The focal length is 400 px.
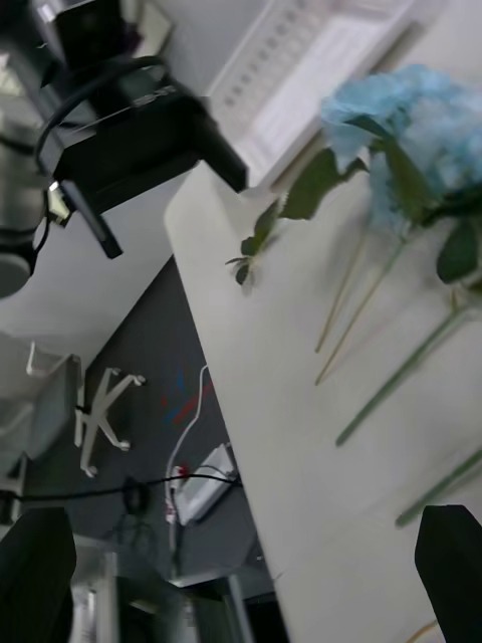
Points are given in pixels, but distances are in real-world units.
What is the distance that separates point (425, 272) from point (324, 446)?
20.0cm

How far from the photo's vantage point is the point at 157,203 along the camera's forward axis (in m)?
2.345

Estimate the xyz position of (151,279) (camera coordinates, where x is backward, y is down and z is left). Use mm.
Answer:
(-2675, -292, 574)

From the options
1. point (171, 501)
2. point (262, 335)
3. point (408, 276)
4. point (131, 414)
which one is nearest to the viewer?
point (408, 276)

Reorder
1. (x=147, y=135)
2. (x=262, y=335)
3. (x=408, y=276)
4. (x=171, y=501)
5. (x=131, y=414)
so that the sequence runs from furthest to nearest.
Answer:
(x=131, y=414) > (x=171, y=501) > (x=262, y=335) > (x=408, y=276) > (x=147, y=135)

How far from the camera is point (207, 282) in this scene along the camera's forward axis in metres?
0.716

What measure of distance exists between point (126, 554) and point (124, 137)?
1.622 feet

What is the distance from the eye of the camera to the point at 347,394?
1.318 feet

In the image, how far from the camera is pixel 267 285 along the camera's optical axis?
574mm

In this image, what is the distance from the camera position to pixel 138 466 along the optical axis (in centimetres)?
199.5

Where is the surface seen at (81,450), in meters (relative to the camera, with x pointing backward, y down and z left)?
(-2.473, 0.805, 0.970)

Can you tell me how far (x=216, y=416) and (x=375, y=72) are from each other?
137.7 cm

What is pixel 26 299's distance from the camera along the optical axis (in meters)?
2.487

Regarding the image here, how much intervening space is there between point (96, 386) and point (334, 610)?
268.3 centimetres

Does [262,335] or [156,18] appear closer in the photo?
[262,335]

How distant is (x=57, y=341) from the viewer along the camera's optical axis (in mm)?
2751

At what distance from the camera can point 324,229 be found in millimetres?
526

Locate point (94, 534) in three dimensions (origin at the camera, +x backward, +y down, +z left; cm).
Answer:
(-205.3, 111.4, 74.0)

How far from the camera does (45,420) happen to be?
206.0 centimetres

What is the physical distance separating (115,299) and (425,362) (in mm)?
2541

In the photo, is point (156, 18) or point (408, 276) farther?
point (156, 18)

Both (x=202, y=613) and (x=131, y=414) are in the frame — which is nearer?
(x=202, y=613)

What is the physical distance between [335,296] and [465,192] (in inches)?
6.84
